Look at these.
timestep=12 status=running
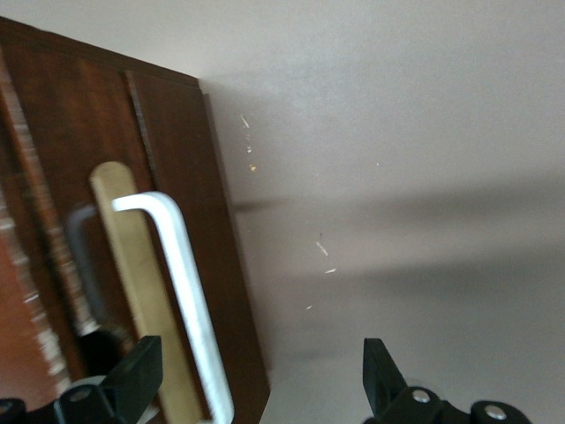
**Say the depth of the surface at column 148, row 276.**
20.4 cm.

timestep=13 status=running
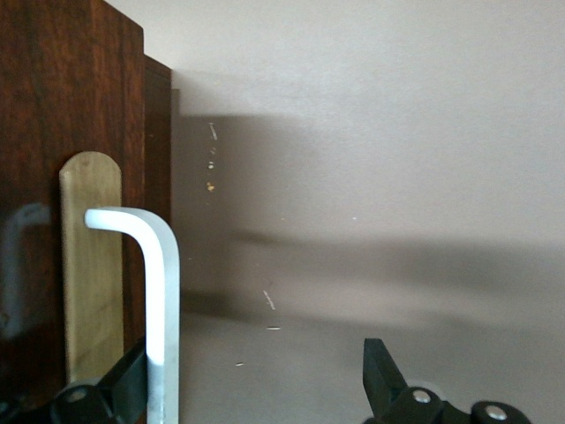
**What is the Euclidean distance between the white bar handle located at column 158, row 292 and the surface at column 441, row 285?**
20.2 cm.

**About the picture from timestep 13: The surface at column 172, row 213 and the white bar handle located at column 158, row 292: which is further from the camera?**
The surface at column 172, row 213.

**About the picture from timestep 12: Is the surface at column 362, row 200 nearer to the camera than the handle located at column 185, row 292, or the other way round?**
The handle located at column 185, row 292.

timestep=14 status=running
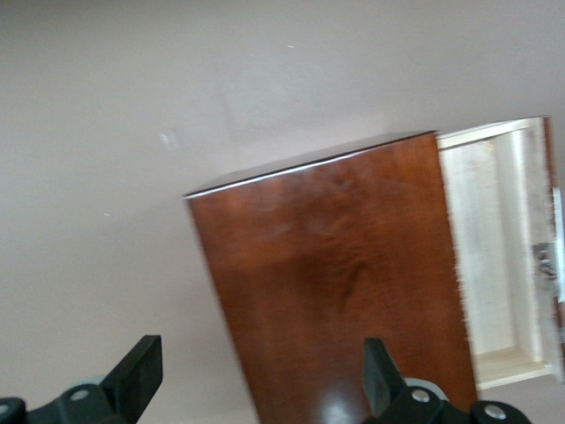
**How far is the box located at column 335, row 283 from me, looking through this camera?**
36.0 cm.

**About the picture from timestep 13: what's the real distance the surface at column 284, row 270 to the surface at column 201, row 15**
21.0 cm.

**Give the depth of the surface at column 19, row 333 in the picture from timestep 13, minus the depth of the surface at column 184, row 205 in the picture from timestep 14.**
-43.8 cm.

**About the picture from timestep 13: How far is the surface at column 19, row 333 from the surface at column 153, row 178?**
15.4 cm.

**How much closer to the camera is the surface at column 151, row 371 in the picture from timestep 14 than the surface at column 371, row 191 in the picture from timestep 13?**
11.1 cm.

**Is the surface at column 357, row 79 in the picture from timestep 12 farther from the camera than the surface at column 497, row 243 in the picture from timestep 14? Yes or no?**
No.

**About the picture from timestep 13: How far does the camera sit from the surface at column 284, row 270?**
27.4 cm.

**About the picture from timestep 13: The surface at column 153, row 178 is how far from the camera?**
25.5 cm.

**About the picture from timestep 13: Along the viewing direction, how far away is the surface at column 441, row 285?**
24.7 cm.

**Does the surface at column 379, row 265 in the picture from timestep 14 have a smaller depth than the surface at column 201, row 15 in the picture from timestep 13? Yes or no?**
No.

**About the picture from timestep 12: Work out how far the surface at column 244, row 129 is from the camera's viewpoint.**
32.8 cm.

